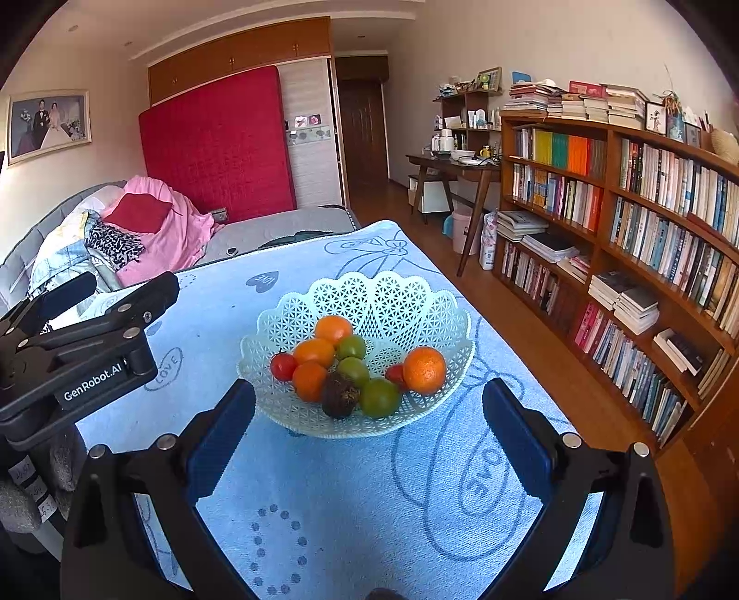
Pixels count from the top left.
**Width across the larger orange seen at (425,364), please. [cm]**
Around 3.5 cm

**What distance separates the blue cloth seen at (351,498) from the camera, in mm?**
Around 176 mm

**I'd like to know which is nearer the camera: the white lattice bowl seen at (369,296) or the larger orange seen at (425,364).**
The larger orange

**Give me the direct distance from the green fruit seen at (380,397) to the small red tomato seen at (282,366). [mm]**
Around 98 mm

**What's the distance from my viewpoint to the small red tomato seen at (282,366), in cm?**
Around 25.6 cm

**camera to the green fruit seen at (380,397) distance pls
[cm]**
Around 21.8 cm

